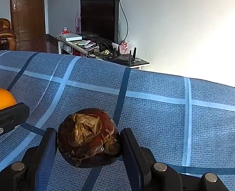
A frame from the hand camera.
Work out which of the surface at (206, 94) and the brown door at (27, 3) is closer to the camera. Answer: surface at (206, 94)
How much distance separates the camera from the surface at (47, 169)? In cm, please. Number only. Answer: 8.3
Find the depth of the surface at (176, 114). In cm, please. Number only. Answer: 25.0
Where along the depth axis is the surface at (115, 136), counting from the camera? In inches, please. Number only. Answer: 4.5
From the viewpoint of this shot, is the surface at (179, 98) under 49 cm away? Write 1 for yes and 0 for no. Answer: 1
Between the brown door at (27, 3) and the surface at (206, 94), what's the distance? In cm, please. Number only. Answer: 448.0
